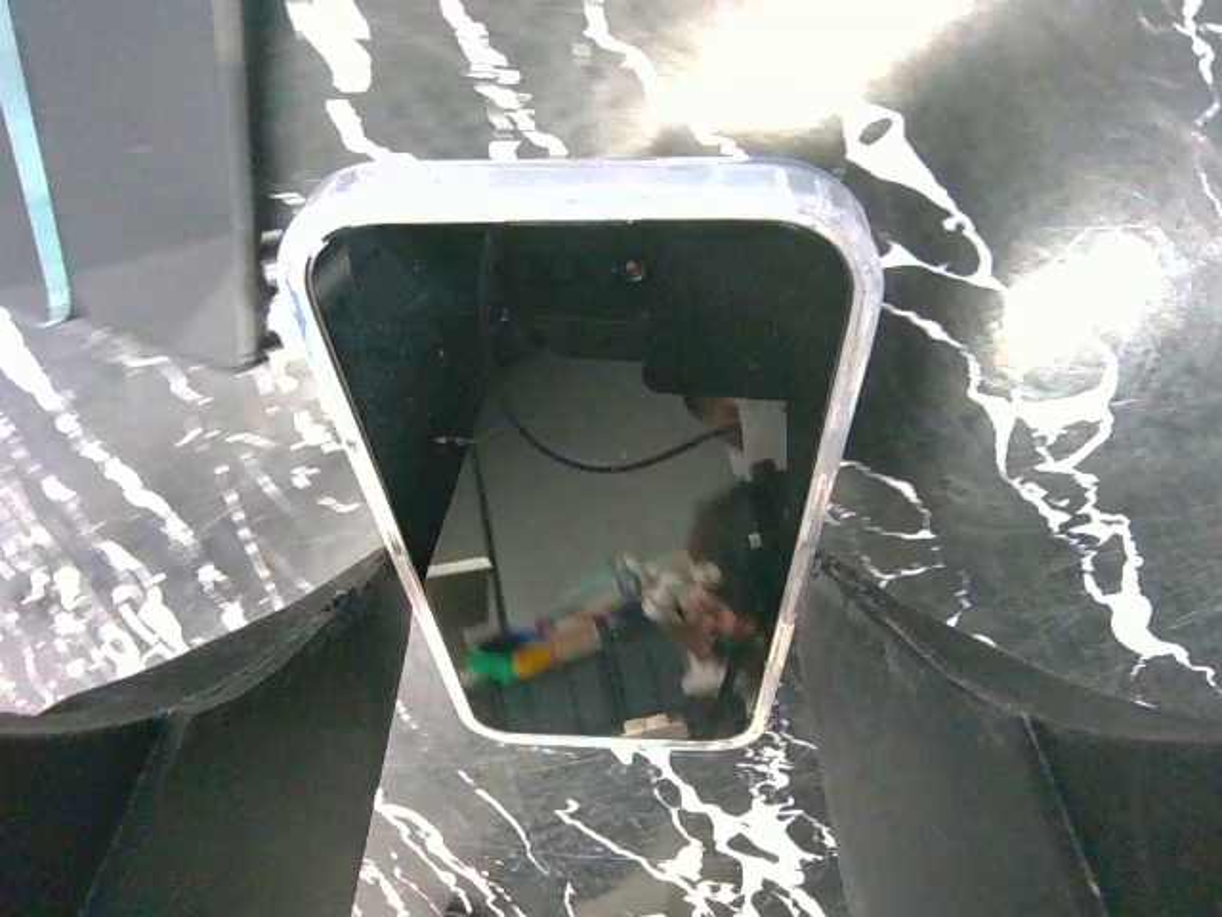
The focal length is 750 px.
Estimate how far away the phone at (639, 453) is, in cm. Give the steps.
True size ≈ 7.7 cm
Edges: (350, 453), (841, 453)
Apparent size = 841 − 350 = 491 px
Depth = focal length × true size / apparent size = 750 × 7.7 / 491 = 11.8 cm
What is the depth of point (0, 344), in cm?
25.6
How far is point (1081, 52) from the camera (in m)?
0.13
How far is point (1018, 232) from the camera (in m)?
0.14
